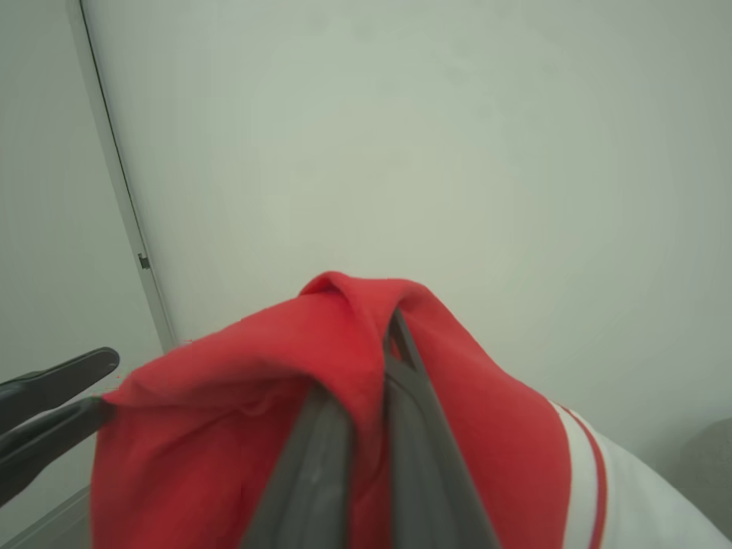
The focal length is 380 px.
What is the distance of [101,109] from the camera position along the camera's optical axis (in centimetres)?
79.8

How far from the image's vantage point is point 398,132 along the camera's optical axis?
1.763 ft

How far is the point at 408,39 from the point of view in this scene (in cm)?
49.1

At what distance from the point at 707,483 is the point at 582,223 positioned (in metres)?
0.316

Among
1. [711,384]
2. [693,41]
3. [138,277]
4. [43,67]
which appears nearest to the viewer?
[693,41]

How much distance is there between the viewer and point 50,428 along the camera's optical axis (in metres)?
0.122

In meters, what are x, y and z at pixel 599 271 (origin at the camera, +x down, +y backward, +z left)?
(-0.004, -0.458, -0.297)

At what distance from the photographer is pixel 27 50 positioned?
27.21 inches

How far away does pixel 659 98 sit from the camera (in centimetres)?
38.1

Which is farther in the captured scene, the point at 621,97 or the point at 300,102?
the point at 300,102

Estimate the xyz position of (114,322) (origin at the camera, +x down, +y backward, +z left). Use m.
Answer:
(0.104, -0.817, 0.540)

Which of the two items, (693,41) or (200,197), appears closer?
(693,41)

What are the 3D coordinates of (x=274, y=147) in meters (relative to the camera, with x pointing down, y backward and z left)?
(-0.212, -0.651, 0.152)

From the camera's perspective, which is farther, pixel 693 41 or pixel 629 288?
pixel 629 288

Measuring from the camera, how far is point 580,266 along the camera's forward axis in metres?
0.468

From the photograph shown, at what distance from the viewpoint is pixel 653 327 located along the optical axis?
44.2 centimetres

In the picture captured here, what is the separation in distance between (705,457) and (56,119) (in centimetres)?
114.5

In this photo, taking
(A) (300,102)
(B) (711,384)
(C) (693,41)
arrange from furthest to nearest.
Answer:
(A) (300,102)
(B) (711,384)
(C) (693,41)

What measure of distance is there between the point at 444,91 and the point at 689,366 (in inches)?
18.45

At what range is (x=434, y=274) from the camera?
0.573 metres

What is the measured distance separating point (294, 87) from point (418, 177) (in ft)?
0.781

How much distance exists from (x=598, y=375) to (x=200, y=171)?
77.5cm

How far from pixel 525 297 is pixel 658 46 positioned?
0.311 m
